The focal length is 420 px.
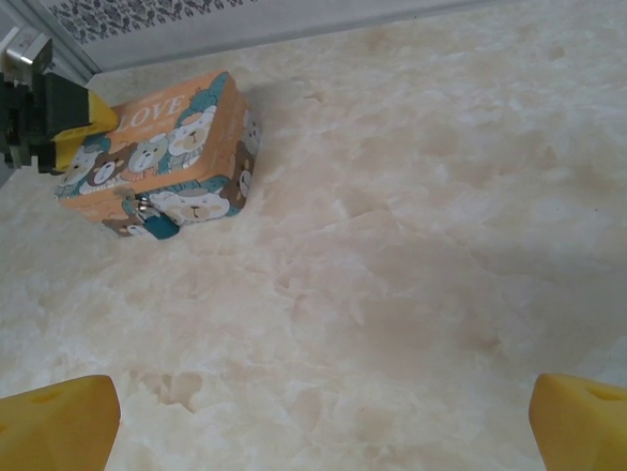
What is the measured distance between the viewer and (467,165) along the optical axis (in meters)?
0.320

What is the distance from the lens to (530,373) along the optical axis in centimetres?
22.6

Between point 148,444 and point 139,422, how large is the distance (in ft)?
0.066

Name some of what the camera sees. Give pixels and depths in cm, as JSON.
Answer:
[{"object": "tiny blue padlock", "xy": [161, 225], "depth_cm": 40.3}]

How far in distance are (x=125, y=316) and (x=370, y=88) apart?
31.7 centimetres

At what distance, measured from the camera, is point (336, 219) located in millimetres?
343

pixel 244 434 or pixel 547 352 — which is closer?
pixel 547 352

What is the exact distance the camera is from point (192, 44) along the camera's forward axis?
66.7 centimetres

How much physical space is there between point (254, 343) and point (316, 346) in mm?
50

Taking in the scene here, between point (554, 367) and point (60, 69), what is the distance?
89.5 centimetres

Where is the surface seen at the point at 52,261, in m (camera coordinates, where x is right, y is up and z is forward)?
(-0.295, -0.030, 0.478)

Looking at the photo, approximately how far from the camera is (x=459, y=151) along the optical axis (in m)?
0.330

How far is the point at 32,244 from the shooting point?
1.696 feet

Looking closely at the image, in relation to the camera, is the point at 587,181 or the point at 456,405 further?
the point at 587,181

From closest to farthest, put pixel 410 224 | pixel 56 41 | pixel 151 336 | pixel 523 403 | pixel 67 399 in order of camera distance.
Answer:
pixel 67 399 < pixel 523 403 < pixel 410 224 < pixel 151 336 < pixel 56 41

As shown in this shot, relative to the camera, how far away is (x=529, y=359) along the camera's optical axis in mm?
230

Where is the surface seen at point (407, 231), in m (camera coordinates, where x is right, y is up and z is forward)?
(0.069, 0.003, 0.309)

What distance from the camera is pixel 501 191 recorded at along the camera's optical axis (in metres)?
0.296
